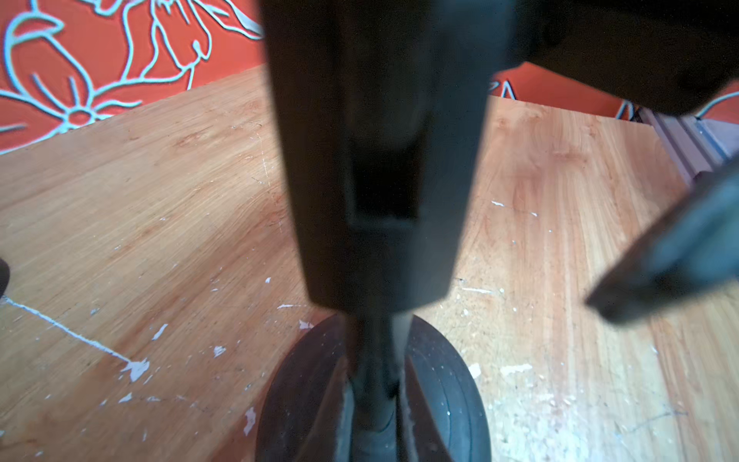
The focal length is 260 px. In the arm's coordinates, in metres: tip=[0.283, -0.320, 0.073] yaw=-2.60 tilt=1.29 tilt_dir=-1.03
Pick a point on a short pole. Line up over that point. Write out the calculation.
Short pole: at (375, 351)
Spot straight below the gripper: (374, 416)
Gap right in the image ≈ 0.000 m
Gap up in the image ≈ -0.009 m (as if seen from straight overhead; perspective puts the point's pixel above the landing spot)
Image right, in the arm's axes = (cos(yaw), sin(yaw)) = (cos(-2.60), sin(-2.60)) = (-0.857, -0.516)
Image up, in the arm's axes = (-sin(yaw), cos(yaw)) = (0.516, -0.857)
Move = gap right * image right + gap up * image up = 0.000 * (-0.857, -0.516) + (-0.009) * (0.516, -0.857) = (-0.005, 0.008) m
Target = tip + move = (0.283, -0.320) + (-0.005, 0.008) = (0.278, -0.312) m
Length of the move = sqrt((-0.005)^2 + 0.008^2) = 0.009 m
Already lined up (within 0.02 m)? 0.009 < 0.02, so yes
